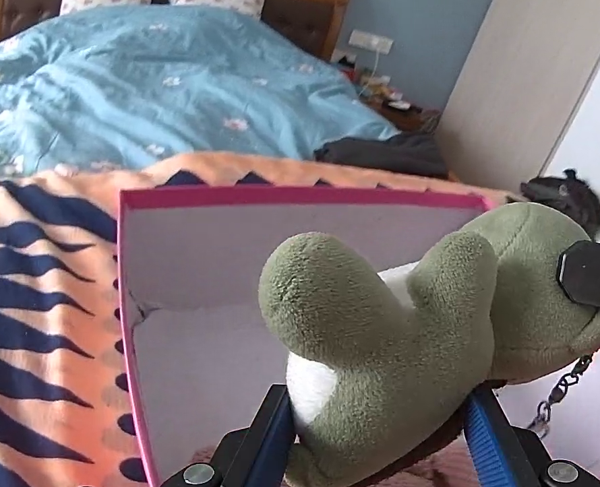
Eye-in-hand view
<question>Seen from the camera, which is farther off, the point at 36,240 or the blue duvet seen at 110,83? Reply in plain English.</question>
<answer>That would be the blue duvet seen at 110,83.</answer>
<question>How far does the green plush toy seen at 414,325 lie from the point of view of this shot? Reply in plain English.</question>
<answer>9.7 cm from the camera.</answer>
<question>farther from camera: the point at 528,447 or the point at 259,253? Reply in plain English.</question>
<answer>Farther: the point at 259,253</answer>
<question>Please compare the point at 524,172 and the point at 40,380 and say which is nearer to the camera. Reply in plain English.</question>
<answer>Looks like the point at 40,380.</answer>
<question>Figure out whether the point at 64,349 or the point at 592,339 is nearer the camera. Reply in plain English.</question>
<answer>The closer one is the point at 592,339.</answer>
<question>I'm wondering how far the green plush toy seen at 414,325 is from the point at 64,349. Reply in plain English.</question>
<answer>I get 24.6 cm.</answer>
